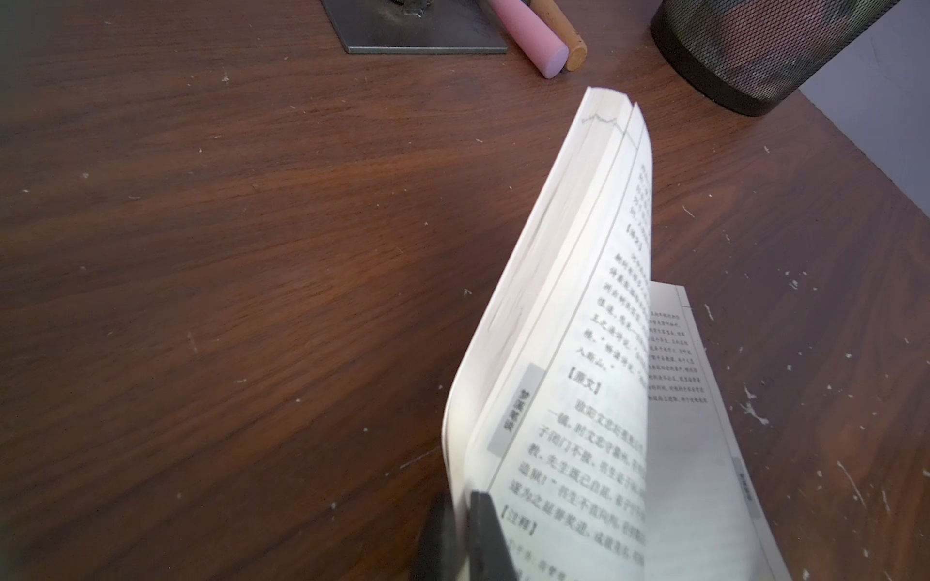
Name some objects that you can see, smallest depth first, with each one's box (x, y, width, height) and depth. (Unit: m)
dark metal plate: [322, 0, 185, 54], 0.240 m
pink cylindrical handle: [488, 0, 81, 78], 0.274 m
wooden handle: [529, 0, 58, 71], 0.282 m
black mesh basket: [651, 0, 247, 116], 0.337 m

